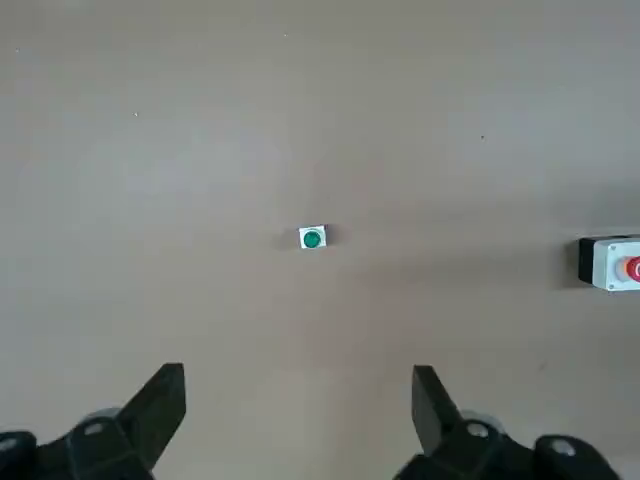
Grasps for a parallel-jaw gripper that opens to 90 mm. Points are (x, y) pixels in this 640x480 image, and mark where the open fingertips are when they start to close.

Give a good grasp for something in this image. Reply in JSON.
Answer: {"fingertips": [[312, 219], [313, 251]]}

